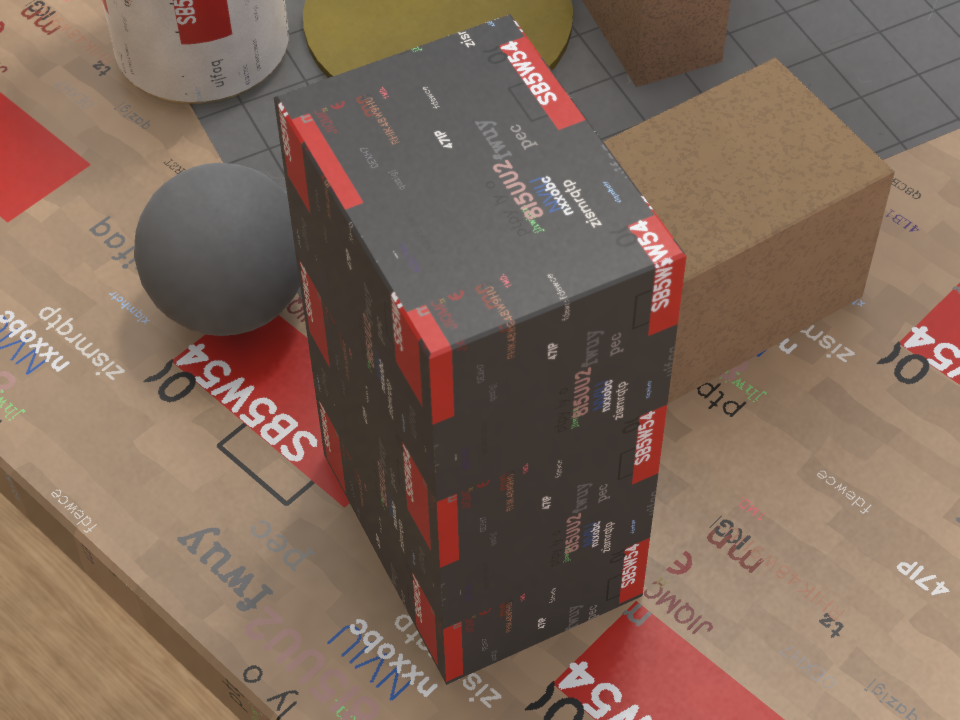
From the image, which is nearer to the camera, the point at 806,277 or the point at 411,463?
the point at 411,463

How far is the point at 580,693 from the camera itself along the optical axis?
0.54m

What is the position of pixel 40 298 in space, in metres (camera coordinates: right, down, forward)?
(-0.151, -0.021, 0.626)

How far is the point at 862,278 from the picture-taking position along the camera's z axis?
612 mm

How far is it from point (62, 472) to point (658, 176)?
21.1 cm

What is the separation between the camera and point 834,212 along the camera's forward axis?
56.8 cm

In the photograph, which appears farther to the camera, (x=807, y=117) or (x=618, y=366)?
(x=807, y=117)

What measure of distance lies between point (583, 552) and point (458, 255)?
125mm

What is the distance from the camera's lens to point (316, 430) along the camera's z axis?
23.35 inches

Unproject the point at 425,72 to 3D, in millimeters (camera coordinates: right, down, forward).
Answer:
(-14, -72, 459)

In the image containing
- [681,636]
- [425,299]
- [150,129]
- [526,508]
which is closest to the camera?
[425,299]

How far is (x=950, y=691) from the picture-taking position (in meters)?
0.54

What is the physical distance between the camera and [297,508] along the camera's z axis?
0.58 meters

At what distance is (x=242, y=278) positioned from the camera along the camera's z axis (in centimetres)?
57.7

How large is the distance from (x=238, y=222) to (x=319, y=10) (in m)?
0.16

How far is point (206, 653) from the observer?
547mm

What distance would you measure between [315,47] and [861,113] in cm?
20.6
